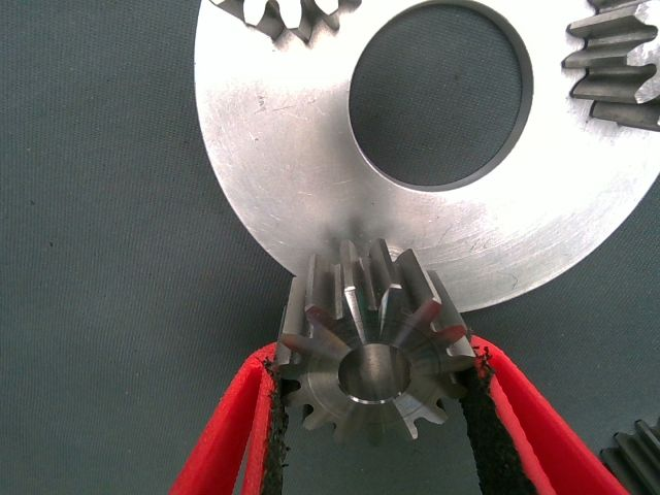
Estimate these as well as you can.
Given the plate @ x=278, y=155 and the smaller gear @ x=371, y=340, the farther one from the lens is the plate.
Looking at the spot at x=488, y=326 and the spot at x=382, y=408, the camera sits closer to the spot at x=382, y=408.
The distance between the lens and the spot at x=572, y=464 is 61 mm.
From the camera's viewpoint, the farther of the spot at x=496, y=390 and the spot at x=274, y=114 is the spot at x=274, y=114.
From where the picture was taken, the spot at x=589, y=228 is about 121 mm away.
The direct distance between the plate @ x=278, y=155 and the smaller gear @ x=371, y=340 works out to 62 mm.
In this image, the depth of the spot at x=621, y=23 is roughly 83 mm.
